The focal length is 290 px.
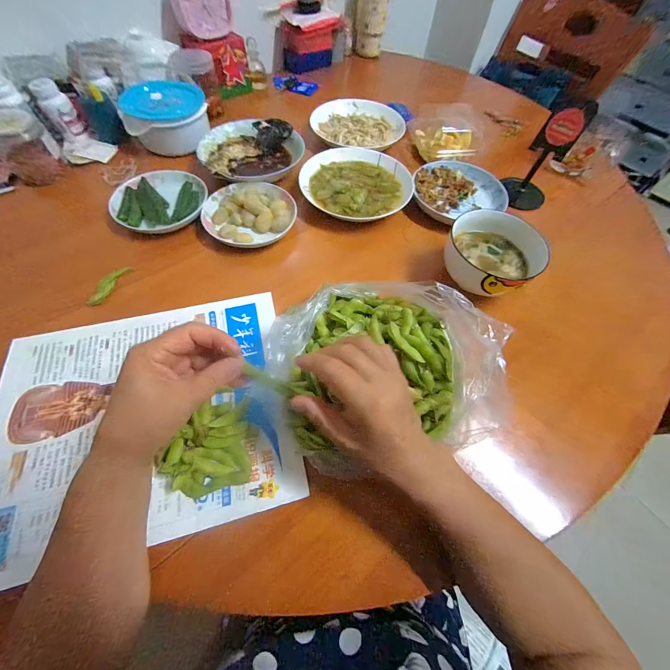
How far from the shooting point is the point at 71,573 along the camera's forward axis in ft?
0.691

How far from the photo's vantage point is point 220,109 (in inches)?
27.15

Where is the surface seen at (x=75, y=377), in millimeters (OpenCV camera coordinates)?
(-327, 53, 359)

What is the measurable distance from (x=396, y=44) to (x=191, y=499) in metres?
1.596

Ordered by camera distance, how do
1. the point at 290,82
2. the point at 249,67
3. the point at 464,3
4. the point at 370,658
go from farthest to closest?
the point at 464,3 > the point at 290,82 > the point at 249,67 > the point at 370,658

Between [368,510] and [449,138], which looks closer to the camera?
[368,510]

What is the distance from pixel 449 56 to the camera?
3.556ft

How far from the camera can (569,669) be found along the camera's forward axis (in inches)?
8.42

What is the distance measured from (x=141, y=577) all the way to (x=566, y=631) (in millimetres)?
353

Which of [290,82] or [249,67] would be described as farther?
[290,82]

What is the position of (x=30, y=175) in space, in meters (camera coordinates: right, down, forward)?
(-0.554, -0.291, 0.519)

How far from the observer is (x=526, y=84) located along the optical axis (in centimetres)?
107.3

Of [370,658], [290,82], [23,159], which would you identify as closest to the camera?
[370,658]

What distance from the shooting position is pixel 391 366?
0.805 ft

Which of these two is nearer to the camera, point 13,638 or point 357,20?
point 13,638

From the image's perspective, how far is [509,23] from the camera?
3.441 ft

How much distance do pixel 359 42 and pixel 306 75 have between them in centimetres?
21.8

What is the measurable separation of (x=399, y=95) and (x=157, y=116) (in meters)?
0.827

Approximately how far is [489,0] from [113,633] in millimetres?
1684

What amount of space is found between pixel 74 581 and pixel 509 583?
0.352 metres

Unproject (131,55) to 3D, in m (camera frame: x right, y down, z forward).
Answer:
(-0.435, -0.600, 0.611)

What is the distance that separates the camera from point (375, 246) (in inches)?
20.20

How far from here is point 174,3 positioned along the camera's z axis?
0.595 metres
